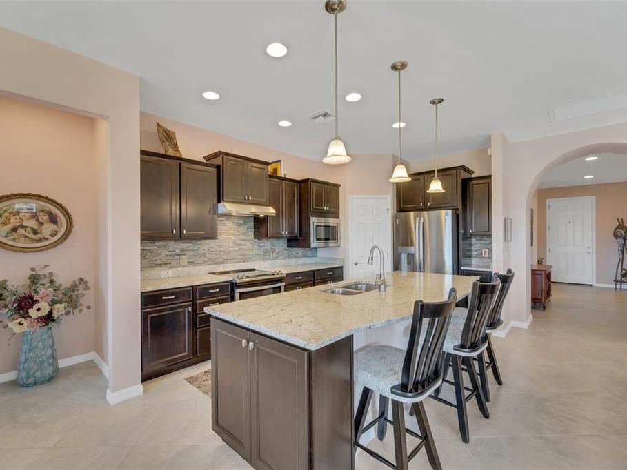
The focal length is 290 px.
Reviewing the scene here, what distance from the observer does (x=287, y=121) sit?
12.1 feet

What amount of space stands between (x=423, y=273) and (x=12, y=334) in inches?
169

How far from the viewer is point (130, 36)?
81.6 inches

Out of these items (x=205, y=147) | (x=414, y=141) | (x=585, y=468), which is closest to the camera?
(x=585, y=468)

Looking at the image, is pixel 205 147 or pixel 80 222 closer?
pixel 80 222

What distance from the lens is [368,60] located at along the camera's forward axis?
7.98 feet

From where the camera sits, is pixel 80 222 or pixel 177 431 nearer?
pixel 177 431

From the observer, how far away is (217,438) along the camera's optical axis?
2027mm

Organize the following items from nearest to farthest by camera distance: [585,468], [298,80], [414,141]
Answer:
[585,468], [298,80], [414,141]

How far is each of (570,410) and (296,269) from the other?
3.16 meters

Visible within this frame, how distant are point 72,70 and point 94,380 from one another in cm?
274

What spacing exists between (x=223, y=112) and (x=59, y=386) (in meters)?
3.18

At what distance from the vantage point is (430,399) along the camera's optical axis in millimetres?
2553

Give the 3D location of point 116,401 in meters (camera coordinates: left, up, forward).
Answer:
(1.64, -1.38, 2.39)

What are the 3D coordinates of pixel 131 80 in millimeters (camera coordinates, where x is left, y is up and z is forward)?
(1589, 1344, 2513)

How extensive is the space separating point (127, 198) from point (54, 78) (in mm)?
967

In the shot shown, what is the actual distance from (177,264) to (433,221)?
383 centimetres

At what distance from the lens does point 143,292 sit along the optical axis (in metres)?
2.67

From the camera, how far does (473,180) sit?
4.80m

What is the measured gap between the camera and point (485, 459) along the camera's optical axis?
1.89 m

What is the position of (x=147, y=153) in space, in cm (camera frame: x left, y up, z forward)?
(168, 83, 293)

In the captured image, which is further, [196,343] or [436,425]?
[196,343]

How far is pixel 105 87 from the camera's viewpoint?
2.36m
